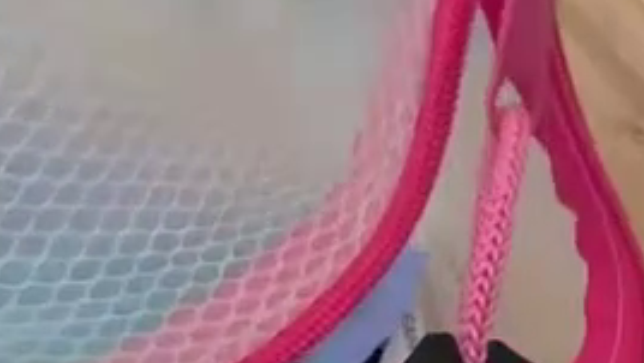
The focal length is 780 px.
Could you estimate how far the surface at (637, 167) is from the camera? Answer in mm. approx. 207 millimeters
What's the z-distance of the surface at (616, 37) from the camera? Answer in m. approx. 0.232 meters
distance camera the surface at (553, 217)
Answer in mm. approx. 204 millimeters
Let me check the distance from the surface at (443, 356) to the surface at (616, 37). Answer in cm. approx. 17.0 centimeters
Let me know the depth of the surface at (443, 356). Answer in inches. approx. 3.7 inches
